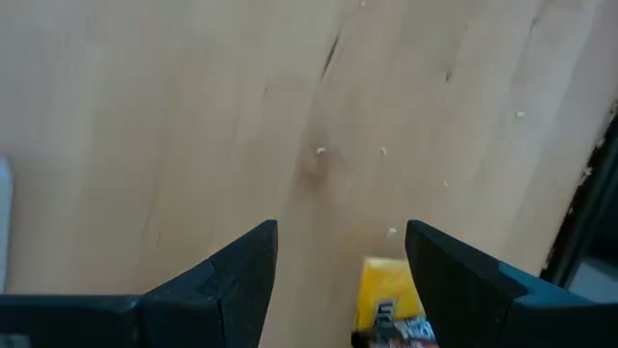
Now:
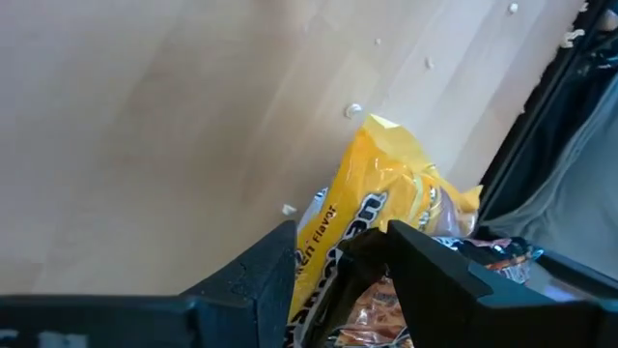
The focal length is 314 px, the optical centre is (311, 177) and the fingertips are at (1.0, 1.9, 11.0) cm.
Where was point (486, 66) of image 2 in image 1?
[509, 171]
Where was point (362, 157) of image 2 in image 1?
[369, 280]
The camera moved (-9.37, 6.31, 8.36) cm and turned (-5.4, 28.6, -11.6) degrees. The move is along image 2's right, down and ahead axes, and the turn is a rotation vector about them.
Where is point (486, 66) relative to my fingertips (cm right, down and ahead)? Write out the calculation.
Same point in image 1: (509, 171)
Lens distortion: small
Corrected for the turn = (509, 171) rotated by (5.4, -28.6, 11.6) degrees = (332, 164)
Parallax in x = 332 − 486 = -154 px
Pixels from centre = 332 − 311 = 21 px
Depth = (focal length × move right − pixels from centre × move ahead) / parallax = (314 × (-9.37) − 21 × 8.36) / (-154) = (-2942.18 − 175.56) / (-154) = -3117.74 / (-154) = 20.2 cm
Right of the camera ≈ 11.3 cm
Down from the camera ≈ -7.3 cm
From the fingertips = (right, down, depth) − fingertips = (11.3, -7.3, 20.2) − (1.0, 1.9, 11.0) = (10.3, -9.2, 9.2) cm
Between the fingers? no
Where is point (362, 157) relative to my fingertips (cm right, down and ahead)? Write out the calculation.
Same point in image 1: (369, 280)
Lens distortion: small
Corrected for the turn = (369, 280) rotated by (5.4, -28.6, 11.6) degrees = (190, 245)
Parallax in x = 190 − 362 = -172 px
Pixels from centre = 190 − 311 = -121 px
Depth = (focal length × move right − pixels from centre × move ahead) / parallax = (314 × (-9.37) − (-121) × 8.36) / (-172) = (-2942.18 − (-1011.56)) / (-172) = -1930.62 / (-172) = 11.2 cm
Right of the camera = (x − centre x) × depth / focal length = (362 − 311) × 11.2 / 314 = 1.8 cm
Down from the camera = (y − centre y) × depth / focal length = (157 − 177) × 11.2 / 314 = -0.7 cm
From the fingertips = (right, down, depth) − fingertips = (1.8, -0.7, 11.2) − (1.0, 1.9, 11.0) = (0.8, -2.6, 0.2) cm
Between the fingers? no
